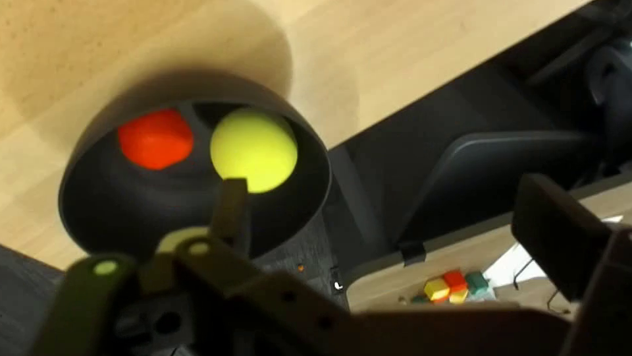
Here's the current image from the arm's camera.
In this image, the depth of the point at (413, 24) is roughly 0.3 m.
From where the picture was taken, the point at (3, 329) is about 1.9 m away.
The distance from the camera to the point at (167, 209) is 0.4 m.
